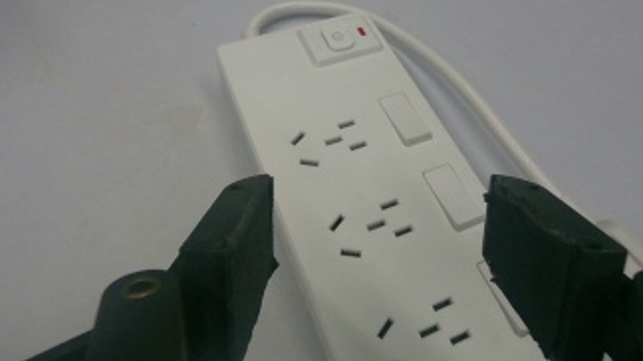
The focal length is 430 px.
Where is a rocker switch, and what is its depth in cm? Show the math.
Position in the image: (451, 195)
Edge pixels: (438, 167), (472, 225)
Size in pixels = sqrt((472 - 438)^2 + (225 - 167)^2) = 67 px
Actual size: about 2.9 cm
Depth = focal length * actual size / size in pixels = 430 * 2.9 / 67 = 18.6 cm
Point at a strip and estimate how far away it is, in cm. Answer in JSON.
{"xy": [368, 201], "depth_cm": 17.7}
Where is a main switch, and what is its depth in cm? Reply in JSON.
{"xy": [338, 40], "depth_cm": 22.1}
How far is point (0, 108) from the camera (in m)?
0.22
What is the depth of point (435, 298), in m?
0.16
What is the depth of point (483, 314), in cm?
15.6
